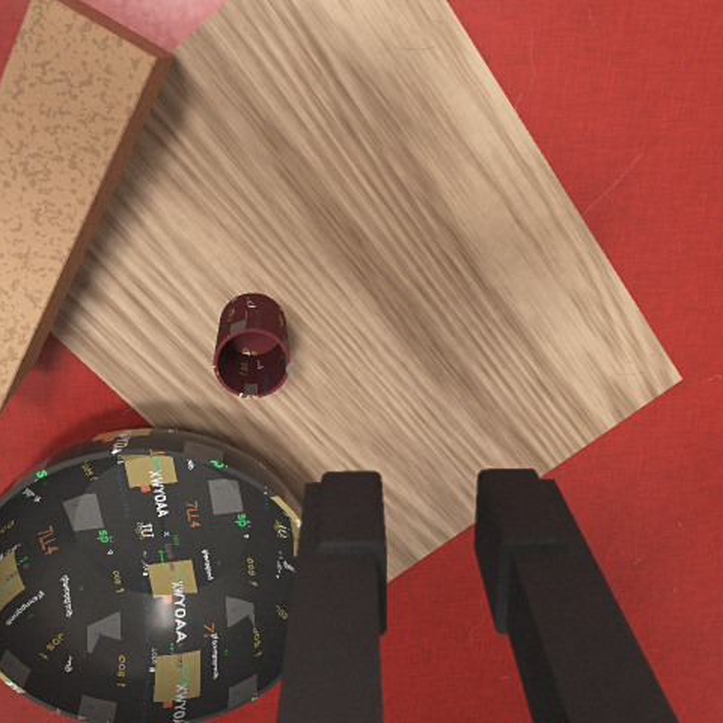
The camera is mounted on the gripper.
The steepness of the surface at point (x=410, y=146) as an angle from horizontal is 0 degrees.
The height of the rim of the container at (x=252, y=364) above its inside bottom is 0.05 m.
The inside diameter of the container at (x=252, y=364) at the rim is 0.03 m.
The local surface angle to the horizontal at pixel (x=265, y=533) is 37 degrees.
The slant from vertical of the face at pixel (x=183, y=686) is 17 degrees.
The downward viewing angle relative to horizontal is 65 degrees.
